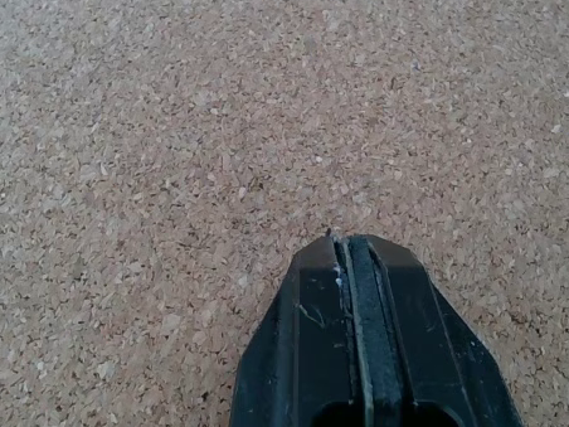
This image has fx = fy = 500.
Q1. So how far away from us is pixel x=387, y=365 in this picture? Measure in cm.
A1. 6.2 centimetres

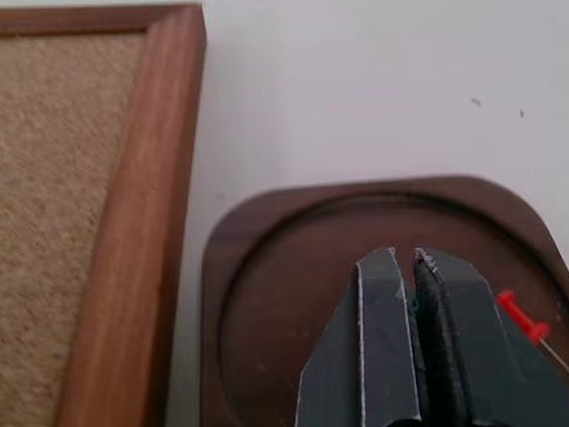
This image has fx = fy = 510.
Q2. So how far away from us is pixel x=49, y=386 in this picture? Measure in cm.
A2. 11.0 centimetres

